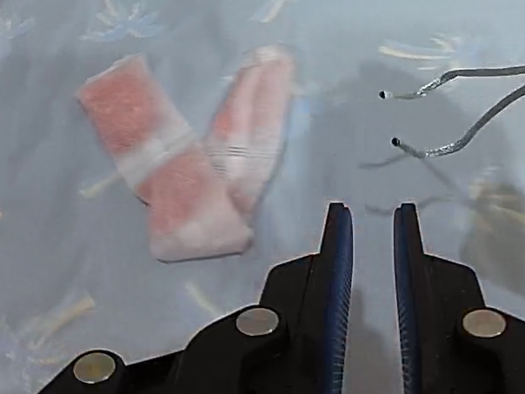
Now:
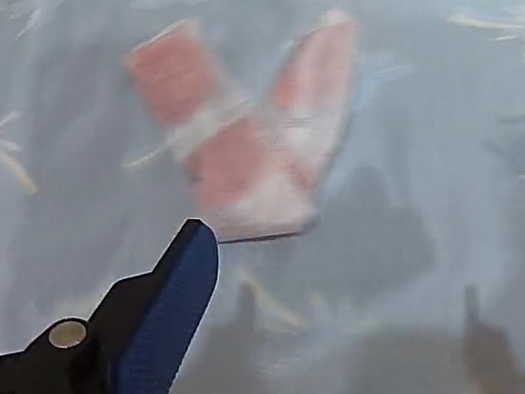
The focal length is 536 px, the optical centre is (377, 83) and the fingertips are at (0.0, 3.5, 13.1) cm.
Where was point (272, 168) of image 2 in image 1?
[214, 194]
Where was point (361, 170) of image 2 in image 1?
[293, 195]
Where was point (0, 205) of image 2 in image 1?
out of view
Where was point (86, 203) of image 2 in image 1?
[47, 228]
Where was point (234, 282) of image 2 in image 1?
[182, 298]
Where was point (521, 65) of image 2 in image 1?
[443, 94]
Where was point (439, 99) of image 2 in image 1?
[366, 128]
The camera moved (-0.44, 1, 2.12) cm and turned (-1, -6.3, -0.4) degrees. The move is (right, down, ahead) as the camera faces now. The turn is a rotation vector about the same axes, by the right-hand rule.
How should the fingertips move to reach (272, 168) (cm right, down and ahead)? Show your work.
In image 1: (214, 194)
Lens distortion: too large to triangulate
Depth: about 20.3 cm
Right of the camera = (x - centre x) * depth / focal length = (272 - 377) * 20.3 / 536 = -4.0 cm
Down from the camera = (y - centre y) * depth / focal length = (168 - 83) * 20.3 / 536 = 3.2 cm
Offset = (right, down, depth) - fingertips = (-4.0, 3.2, 20.3) - (0.0, 3.5, 13.1) = (-4.0, -0.3, 7.2) cm
Would the fingertips close on that exact spot? no
